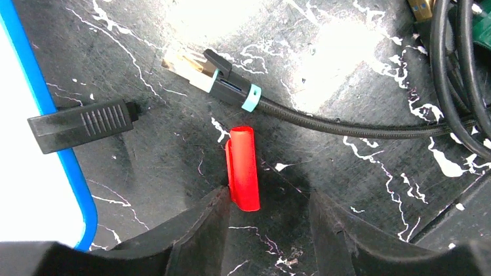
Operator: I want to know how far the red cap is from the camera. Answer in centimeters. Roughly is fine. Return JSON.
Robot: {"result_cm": 13}
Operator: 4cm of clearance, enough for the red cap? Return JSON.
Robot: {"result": true}
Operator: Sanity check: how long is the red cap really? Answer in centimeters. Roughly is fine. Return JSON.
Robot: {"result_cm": 4}
